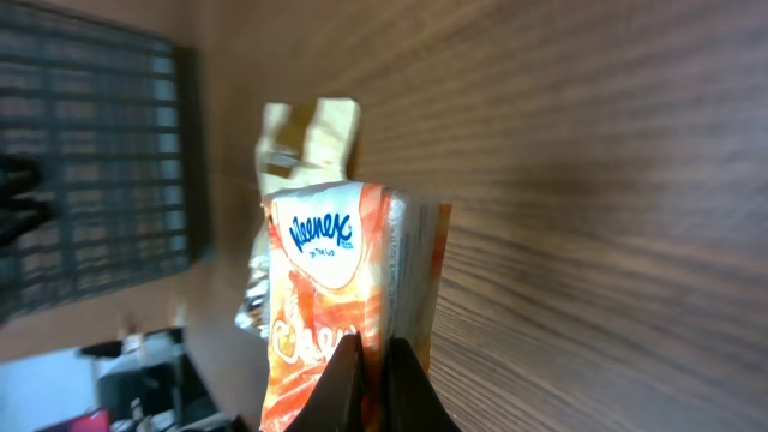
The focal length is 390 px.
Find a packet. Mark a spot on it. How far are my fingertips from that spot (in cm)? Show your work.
Where the fingertips would meet: at (380, 357), depth ≈ 9.5 cm
Packet: at (358, 233), depth ≈ 9.4 cm
Ahead = object depth − fingertip depth = 9.4 − 9.5 = -0.1 cm
Right of the fingertips ≈ -0.5 cm
Down from the fingertips ≈ -3.0 cm
Distance = √(ahead² + right² + down²) = √((-0.1)² + (-0.5)² + (-3.0)²) = 3.0 cm
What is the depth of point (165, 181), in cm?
54.0
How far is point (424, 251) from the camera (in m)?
0.103
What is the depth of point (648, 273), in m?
0.134
